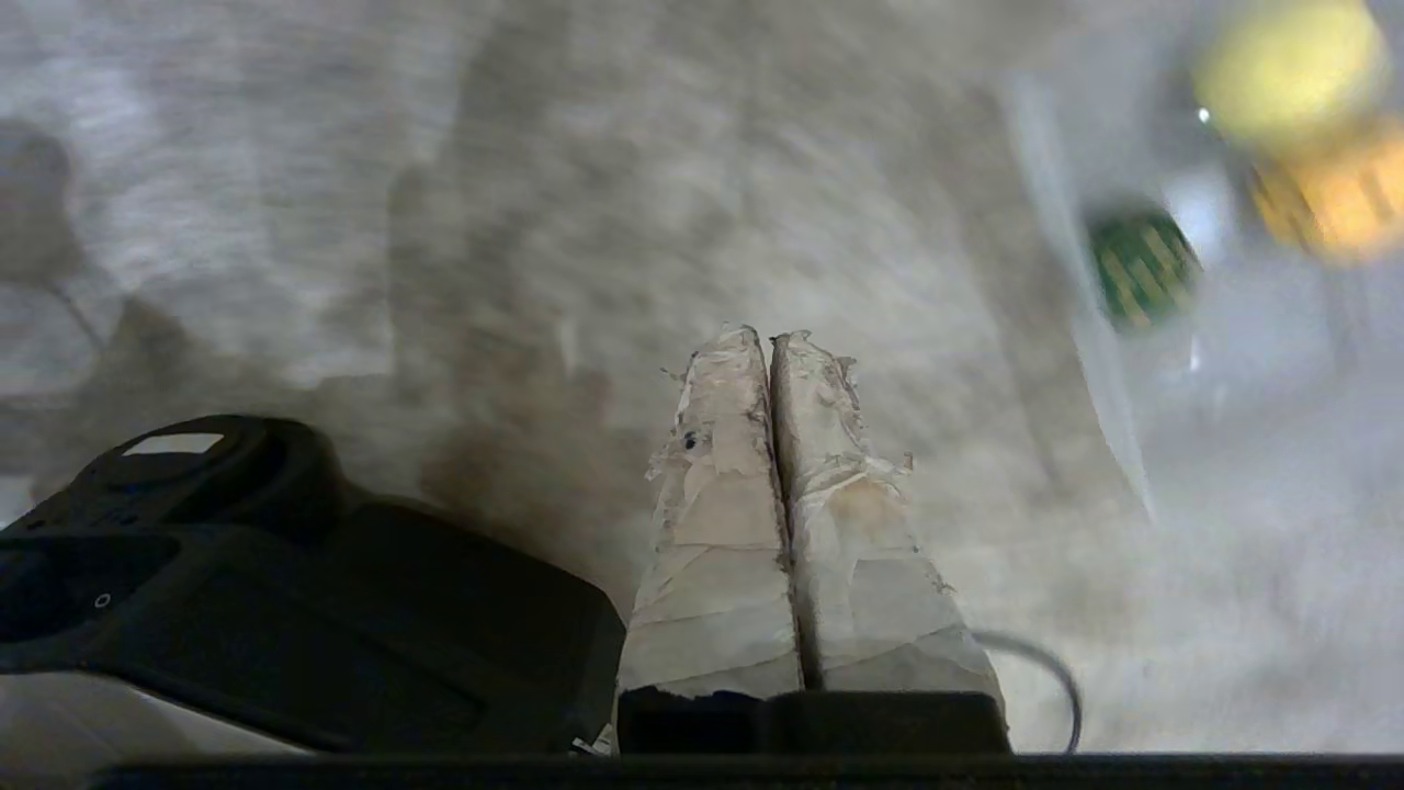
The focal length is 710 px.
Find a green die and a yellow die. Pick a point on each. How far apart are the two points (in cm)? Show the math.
Green die: pixel (1141, 266), depth ≈ 40.9 cm
Yellow die: pixel (1333, 198), depth ≈ 38.6 cm
Gap in the image plane ≈ 9.9 cm
Depth gap = 40.9 - 38.6 = 2.3 cm
Total distance = sqrt(gap in the image plane^2 + depth gap^2) = sqrt(9.9^2 + 2.3^2) = 10.2 cm
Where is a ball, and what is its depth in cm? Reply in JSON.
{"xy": [1288, 69], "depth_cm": 35.9}
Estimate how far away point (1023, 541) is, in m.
0.499
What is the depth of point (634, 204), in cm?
40.2
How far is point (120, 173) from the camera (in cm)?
40.3
